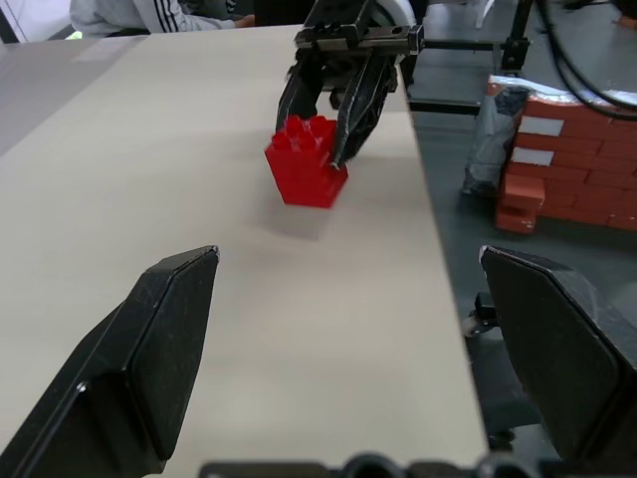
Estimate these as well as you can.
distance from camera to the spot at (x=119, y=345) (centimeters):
6.2
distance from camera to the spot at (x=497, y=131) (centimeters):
128.4
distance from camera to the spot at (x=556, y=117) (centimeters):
112.3
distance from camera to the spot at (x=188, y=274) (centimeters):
8.3
